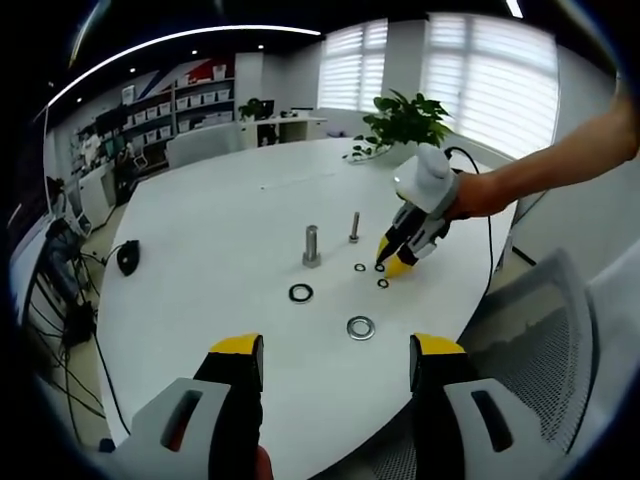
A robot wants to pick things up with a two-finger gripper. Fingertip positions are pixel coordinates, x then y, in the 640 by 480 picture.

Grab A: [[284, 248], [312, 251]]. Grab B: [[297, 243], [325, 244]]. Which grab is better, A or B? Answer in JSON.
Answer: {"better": "B", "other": "slips"}

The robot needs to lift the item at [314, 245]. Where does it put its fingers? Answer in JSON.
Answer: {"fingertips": [[300, 246], [322, 243]]}

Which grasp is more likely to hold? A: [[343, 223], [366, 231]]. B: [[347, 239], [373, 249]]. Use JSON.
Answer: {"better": "A", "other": "misses"}

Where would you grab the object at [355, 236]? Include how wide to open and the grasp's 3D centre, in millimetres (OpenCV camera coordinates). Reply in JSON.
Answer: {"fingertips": [[344, 228], [364, 227]], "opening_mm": 39, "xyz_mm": [44, -30, 388]}

